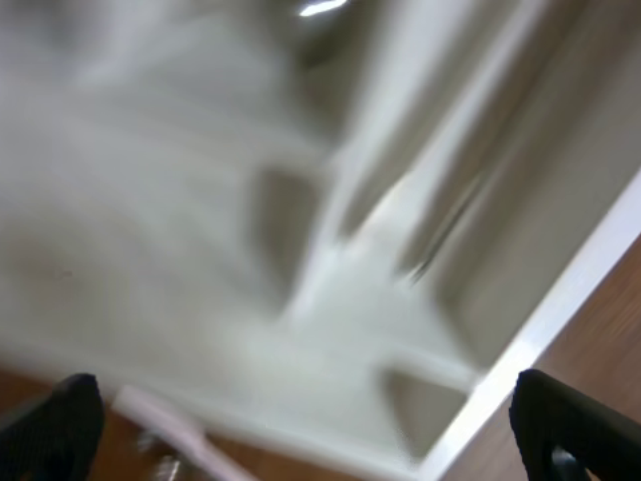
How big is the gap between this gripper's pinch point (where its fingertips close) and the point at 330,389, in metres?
0.20

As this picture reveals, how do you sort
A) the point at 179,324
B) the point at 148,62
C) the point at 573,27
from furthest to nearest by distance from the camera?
the point at 179,324, the point at 148,62, the point at 573,27

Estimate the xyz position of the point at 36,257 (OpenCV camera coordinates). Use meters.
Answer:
(-0.179, 0.011, 0.267)

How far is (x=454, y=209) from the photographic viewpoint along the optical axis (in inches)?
8.84

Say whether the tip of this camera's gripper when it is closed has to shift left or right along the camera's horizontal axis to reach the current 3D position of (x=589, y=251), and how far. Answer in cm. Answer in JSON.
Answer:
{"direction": "right", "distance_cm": 11.0}

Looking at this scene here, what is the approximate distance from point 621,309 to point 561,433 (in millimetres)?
204

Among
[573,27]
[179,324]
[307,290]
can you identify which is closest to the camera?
[573,27]

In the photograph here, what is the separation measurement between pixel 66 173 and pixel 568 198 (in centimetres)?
26.0

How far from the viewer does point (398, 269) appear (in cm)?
24.8

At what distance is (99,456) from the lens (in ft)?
1.28

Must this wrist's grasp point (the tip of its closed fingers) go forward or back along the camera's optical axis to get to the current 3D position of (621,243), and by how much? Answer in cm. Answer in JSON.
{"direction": "forward", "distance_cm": 7.4}

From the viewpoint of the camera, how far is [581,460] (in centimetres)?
7.4

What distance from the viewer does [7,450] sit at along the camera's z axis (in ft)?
0.21

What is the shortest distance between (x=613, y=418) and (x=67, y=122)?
0.853ft

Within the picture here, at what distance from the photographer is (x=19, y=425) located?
69 mm

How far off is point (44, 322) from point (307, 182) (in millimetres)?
180

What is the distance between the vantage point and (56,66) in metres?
0.21

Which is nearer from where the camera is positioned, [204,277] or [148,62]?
[148,62]

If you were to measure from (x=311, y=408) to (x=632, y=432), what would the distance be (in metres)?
0.22

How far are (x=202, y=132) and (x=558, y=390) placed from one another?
0.640 feet

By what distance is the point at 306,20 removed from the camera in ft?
0.60

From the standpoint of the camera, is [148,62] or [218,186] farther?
[218,186]

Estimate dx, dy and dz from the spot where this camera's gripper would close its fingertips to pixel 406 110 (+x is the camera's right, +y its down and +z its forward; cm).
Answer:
(4.3, -9.5, 10.8)

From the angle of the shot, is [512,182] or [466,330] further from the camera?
[466,330]

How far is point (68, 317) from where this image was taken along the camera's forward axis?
0.857 feet

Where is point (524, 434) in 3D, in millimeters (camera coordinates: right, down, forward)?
(43, 41, 92)

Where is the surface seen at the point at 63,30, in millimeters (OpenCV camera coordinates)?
(-112, -91, 183)
